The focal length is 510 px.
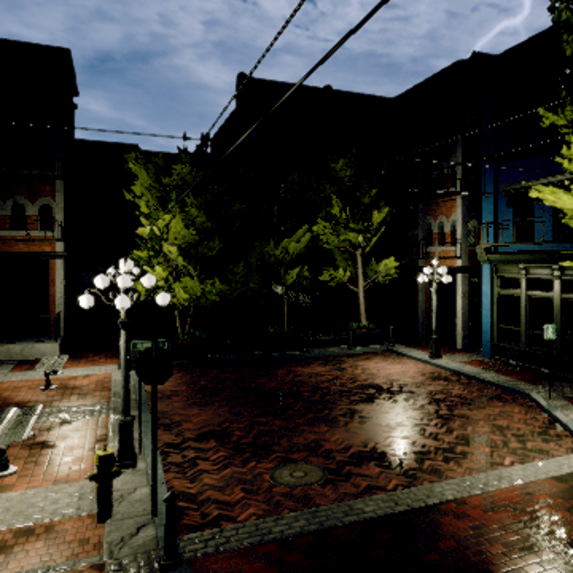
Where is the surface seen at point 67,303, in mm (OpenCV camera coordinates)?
(-10047, 687, 25077)

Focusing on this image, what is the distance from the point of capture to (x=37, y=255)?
73.1 feet

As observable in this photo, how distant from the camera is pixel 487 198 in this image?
60.3ft

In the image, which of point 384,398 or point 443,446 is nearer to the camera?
point 443,446

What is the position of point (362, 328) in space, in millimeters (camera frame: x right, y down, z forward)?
(3282, 1743, 21524)

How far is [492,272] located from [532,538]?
12953 mm

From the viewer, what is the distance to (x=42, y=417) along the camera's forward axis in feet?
41.8

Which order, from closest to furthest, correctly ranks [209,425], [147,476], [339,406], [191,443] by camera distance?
[147,476] → [191,443] → [209,425] → [339,406]

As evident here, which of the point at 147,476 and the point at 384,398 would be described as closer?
the point at 147,476

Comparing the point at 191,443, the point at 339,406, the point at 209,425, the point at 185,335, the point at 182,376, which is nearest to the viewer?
the point at 191,443

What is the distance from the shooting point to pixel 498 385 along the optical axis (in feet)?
48.1

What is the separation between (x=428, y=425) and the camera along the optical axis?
458 inches

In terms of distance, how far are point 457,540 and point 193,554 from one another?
352 cm

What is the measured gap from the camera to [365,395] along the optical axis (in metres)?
14.4

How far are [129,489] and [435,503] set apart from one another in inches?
192

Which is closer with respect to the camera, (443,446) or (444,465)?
(444,465)

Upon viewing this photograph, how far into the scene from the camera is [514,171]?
17.3 meters

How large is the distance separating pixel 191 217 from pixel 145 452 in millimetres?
10316

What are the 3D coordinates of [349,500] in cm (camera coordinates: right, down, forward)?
(104, 338, 824)

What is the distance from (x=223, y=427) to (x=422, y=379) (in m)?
7.02

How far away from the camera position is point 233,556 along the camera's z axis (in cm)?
688

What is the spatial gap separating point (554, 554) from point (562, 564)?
207 millimetres

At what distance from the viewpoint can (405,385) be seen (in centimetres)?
1532
